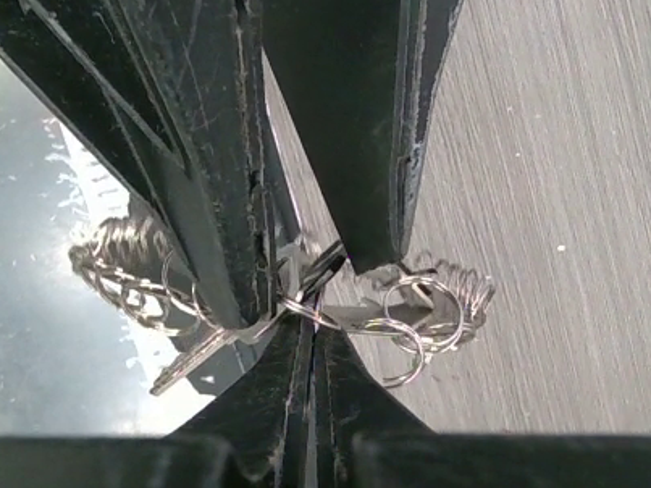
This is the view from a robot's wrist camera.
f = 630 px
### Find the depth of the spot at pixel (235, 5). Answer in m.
0.089

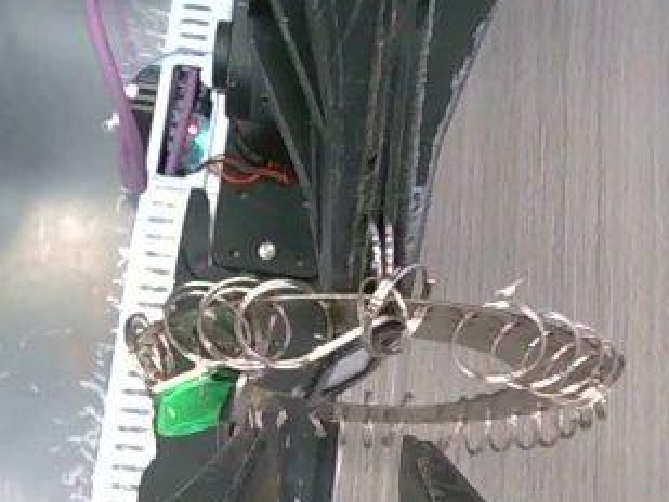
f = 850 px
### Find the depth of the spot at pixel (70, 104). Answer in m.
0.558

